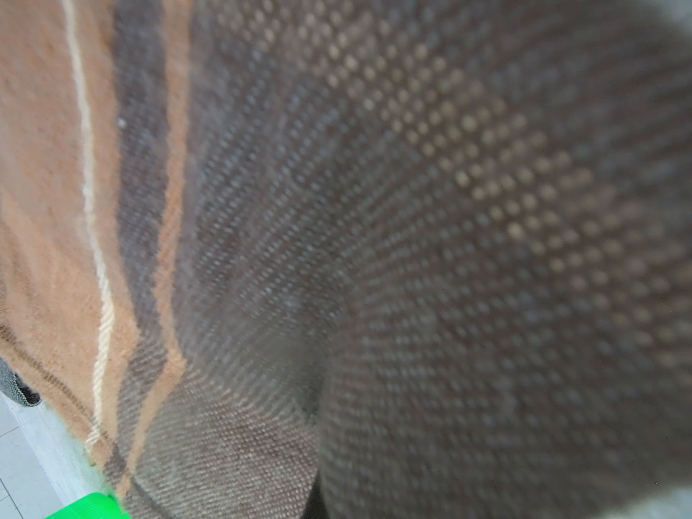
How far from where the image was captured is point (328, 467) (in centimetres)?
7.3

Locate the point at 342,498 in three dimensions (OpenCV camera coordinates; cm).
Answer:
(-0.1, 5.2, 6.6)

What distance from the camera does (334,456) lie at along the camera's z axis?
2.87 inches

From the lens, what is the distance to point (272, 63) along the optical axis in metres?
0.056

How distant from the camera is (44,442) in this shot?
46.1cm

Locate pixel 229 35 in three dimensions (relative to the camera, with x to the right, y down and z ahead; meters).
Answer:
(-0.022, -0.040, 0.058)

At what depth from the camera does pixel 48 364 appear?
0.174m

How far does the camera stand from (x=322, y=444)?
0.082 m

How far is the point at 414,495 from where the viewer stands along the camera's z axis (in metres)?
0.063

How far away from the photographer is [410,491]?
0.209 ft

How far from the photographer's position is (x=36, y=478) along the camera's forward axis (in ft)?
1.852

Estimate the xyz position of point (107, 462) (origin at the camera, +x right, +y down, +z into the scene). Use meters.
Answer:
(-0.129, 0.103, 0.162)

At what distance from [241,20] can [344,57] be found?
0.068ft
